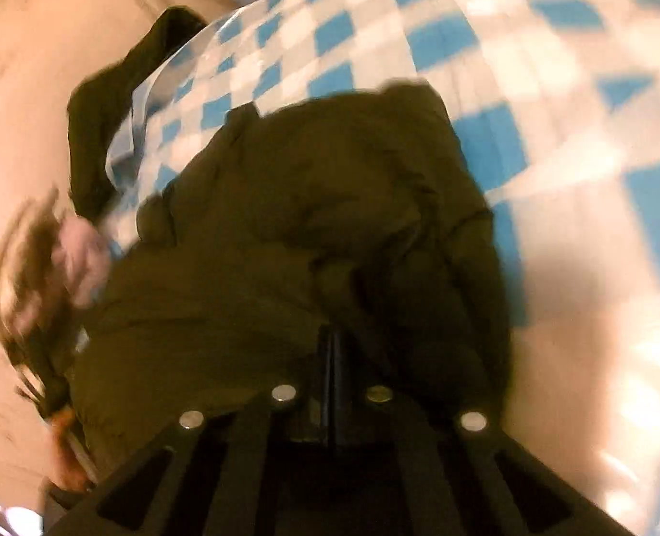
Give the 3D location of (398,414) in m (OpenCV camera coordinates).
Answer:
(0.019, 0.042, 0.077)

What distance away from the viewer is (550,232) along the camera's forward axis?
0.328 ft

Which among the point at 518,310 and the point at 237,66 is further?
the point at 237,66

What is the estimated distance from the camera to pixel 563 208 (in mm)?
98

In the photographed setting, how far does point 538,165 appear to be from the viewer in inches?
4.34

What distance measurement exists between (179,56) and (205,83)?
5.17 inches

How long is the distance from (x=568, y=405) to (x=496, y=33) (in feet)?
0.811

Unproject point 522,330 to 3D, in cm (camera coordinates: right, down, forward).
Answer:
(7.8, 2.5, 10.1)

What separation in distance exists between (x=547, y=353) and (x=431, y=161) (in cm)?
10.2

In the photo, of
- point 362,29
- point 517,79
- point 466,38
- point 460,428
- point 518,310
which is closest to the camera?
point 460,428

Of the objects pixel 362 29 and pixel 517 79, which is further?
pixel 362 29

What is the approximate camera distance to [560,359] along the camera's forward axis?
87 mm

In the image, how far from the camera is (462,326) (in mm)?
111

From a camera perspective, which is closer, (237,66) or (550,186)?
(550,186)

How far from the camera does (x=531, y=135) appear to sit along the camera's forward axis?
116 mm

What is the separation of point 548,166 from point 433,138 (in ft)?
0.198

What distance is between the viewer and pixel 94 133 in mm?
521

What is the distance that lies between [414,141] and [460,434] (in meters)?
0.132

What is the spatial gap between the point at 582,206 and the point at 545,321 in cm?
5.3

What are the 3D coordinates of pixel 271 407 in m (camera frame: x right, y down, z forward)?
(-0.017, 0.041, 0.080)

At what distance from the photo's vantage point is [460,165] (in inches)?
4.94

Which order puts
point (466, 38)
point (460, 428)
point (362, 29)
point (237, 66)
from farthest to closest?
1. point (237, 66)
2. point (362, 29)
3. point (466, 38)
4. point (460, 428)

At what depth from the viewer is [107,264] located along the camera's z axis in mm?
484
